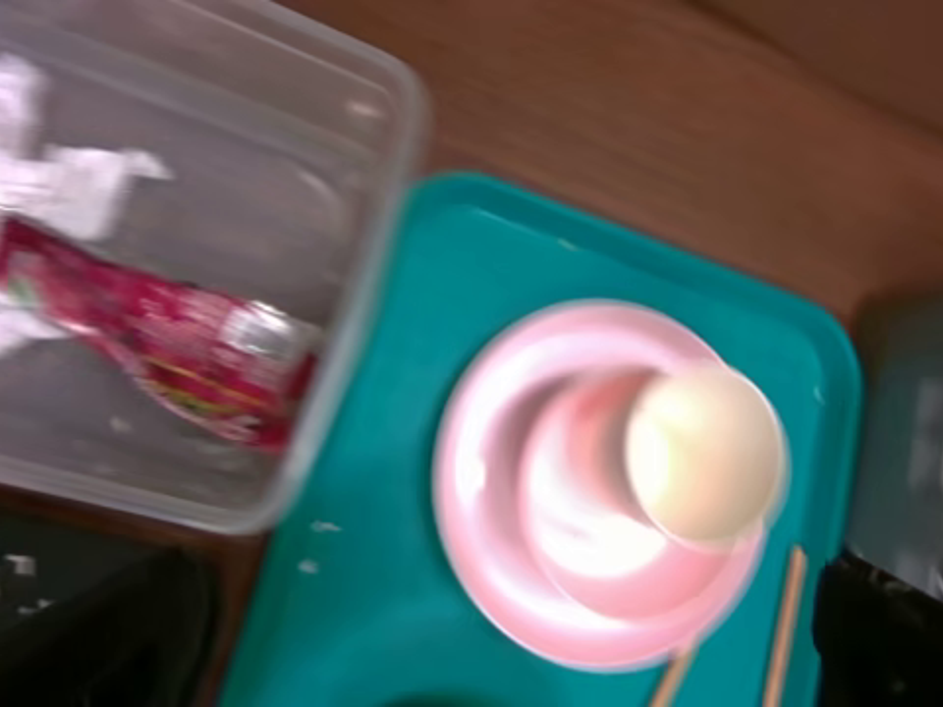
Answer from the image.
Robot, how far forward along the tool axis is the red wrapper from your fingertips?
about 0.186 metres
is the gripper right of the red wrapper
yes
